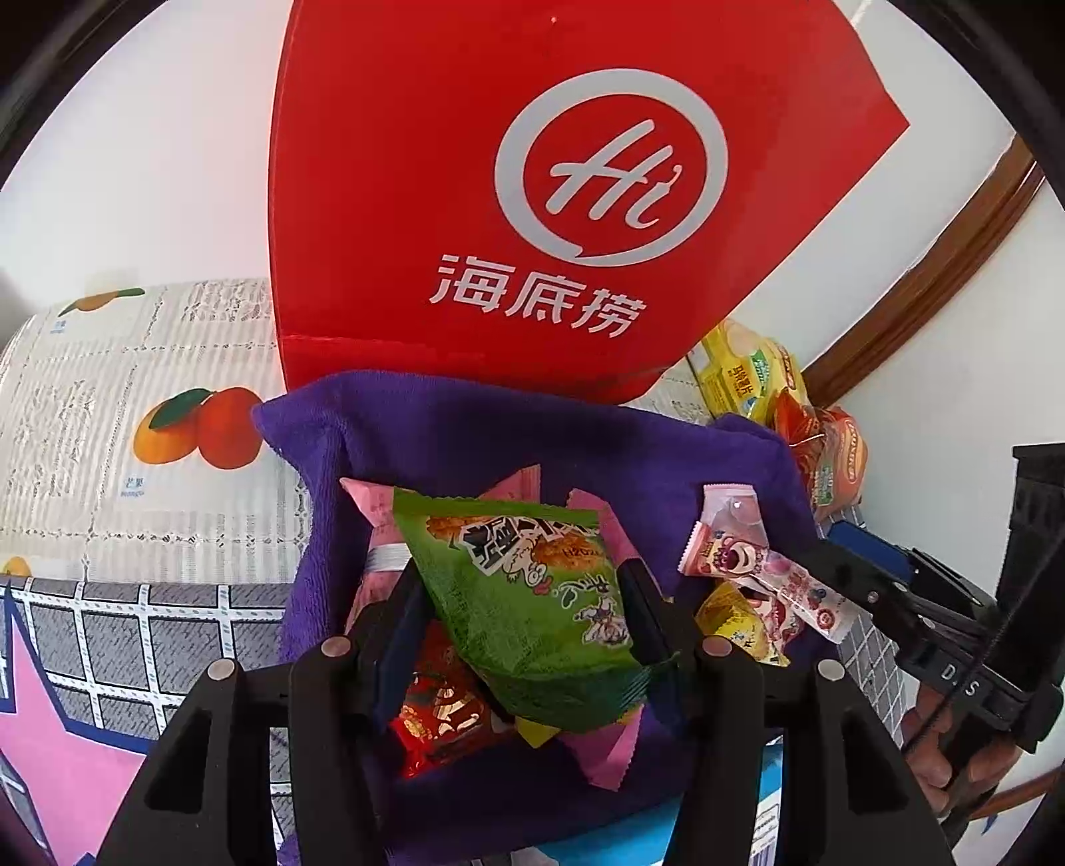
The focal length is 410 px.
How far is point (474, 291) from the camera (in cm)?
15.7
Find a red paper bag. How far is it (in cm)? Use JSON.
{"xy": [538, 196], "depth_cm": 11.8}
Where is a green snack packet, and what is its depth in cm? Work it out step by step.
Location: (519, 578)
Edge pixels: (445, 626), (614, 568)
Size in pixels = √((614 − 445)² + (626 − 568)²) = 179 px
Physical size ≈ 4.5 cm
Distance = focal length × physical size ÷ size in pixels = 410 × 4.5 ÷ 179 = 10.3 cm
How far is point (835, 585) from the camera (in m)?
0.135
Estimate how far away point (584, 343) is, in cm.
19.9
